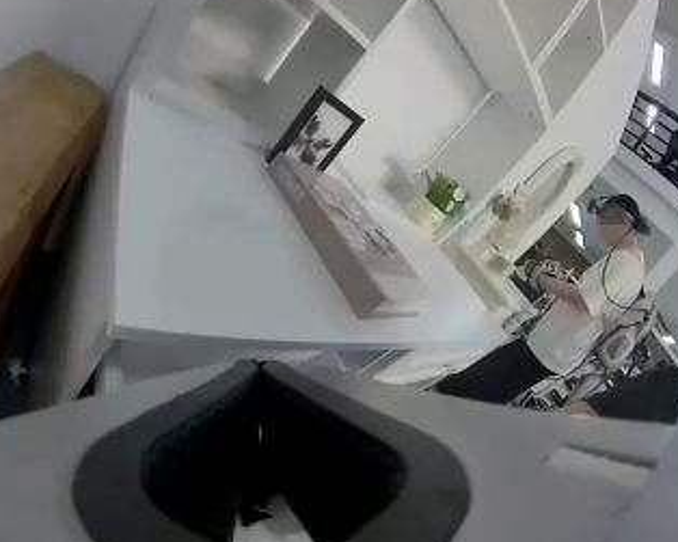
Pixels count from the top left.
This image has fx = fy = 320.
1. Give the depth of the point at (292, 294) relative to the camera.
I'd estimate 31.6 centimeters.
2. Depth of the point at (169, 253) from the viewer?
It's roughly 22.7 centimeters from the lens.
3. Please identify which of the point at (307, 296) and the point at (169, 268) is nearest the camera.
The point at (169, 268) sits closer.
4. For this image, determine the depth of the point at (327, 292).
Close to 36.8 centimeters.
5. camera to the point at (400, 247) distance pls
About 77.2 centimeters from the camera.
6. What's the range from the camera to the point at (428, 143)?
Its depth is about 108.4 centimeters.
